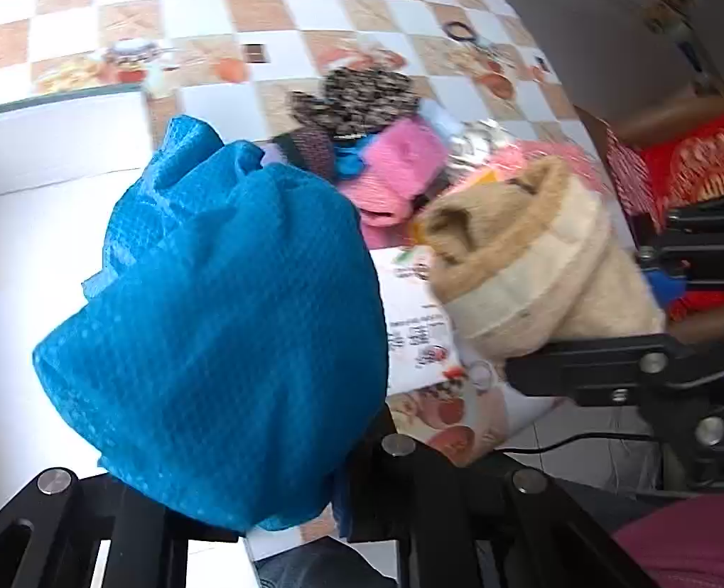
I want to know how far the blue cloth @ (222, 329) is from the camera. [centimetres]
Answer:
5.7 cm
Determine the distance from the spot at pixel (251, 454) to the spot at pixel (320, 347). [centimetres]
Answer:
2.0 cm
